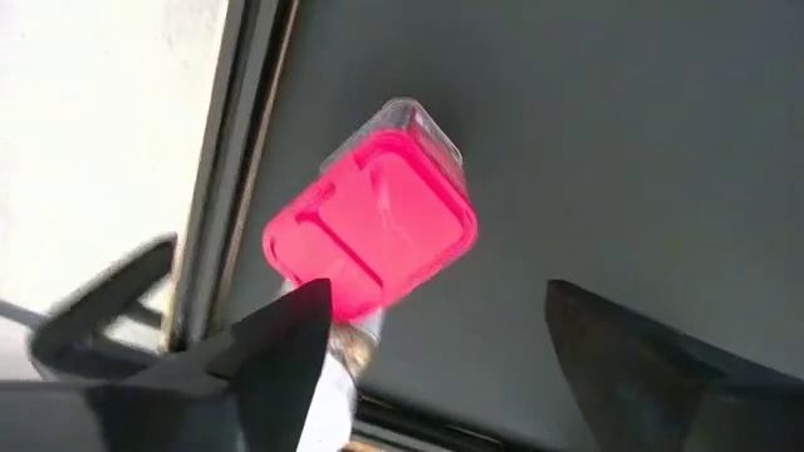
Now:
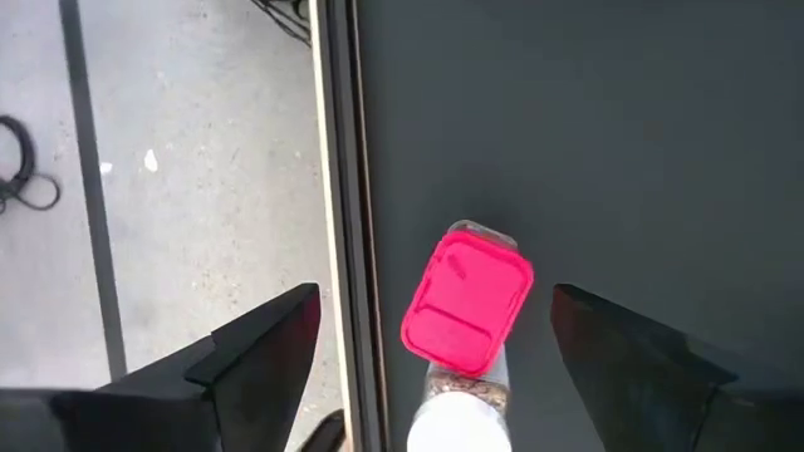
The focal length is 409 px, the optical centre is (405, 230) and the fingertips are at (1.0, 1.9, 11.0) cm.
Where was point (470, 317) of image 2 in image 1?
[369, 257]
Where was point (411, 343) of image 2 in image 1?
[274, 255]
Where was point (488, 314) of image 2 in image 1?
[393, 264]
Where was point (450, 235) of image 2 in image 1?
[385, 129]
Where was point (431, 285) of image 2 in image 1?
[332, 196]
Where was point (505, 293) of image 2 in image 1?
[430, 247]
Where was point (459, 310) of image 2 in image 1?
[357, 244]
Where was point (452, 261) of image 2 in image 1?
[375, 177]
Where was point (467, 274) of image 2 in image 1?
[389, 202]
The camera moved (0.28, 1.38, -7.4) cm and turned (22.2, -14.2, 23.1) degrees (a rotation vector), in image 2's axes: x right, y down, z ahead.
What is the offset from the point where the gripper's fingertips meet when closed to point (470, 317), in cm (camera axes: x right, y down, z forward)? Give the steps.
Same point in image 1: (369, 257)
Lens distortion: small
Without the rotation = (369, 257) rotated by (-22.2, 14.2, -23.1) degrees = (521, 419)
Parallax in y = 419 − 317 = 102 px
Pixels from centre = 419 − 230 = 189 px
Depth = (focal length × move down − pixels from centre × move ahead) / parallax = (409 × 1.38 − 189 × (-7.4)) / 102 = (564.42 − (-1398.6)) / 102 = 1963.02 / 102 = 19.2 cm
Right of the camera = (x − centre x) × depth / focal length = (470 − 405) × 19.2 / 409 = 3.1 cm
Down from the camera = (y − centre y) × depth / focal length = (317 − 230) × 19.2 / 409 = 4.1 cm
From the fingertips = (right, down, depth) − fingertips = (3.1, 4.1, 19.2) − (1.0, 1.9, 11.0) = (2.1, 2.2, 8.2) cm
Between the fingers? no
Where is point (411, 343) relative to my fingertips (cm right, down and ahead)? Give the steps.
Same point in image 1: (274, 255)
Lens distortion: small
Without the rotation = (274, 255) rotated by (-22.2, 14.2, -23.1) degrees = (424, 453)
Parallax in y = 453 − 343 = 110 px
Pixels from centre = 453 − 230 = 223 px
Depth = (focal length × move down − pixels from centre × move ahead) / parallax = (409 × 1.38 − 223 × (-7.4)) / 110 = (564.42 − (-1650.2)) / 110 = 2214.62 / 110 = 20.1 cm
Right of the camera = (x − centre x) × depth / focal length = (411 − 405) × 20.1 / 409 = 0.3 cm
Down from the camera = (y − centre y) × depth / focal length = (343 − 230) × 20.1 / 409 = 5.6 cm
From the fingertips = (right, down, depth) − fingertips = (0.3, 5.6, 20.1) − (1.0, 1.9, 11.0) = (-0.7, 3.7, 9.1) cm
Between the fingers? no
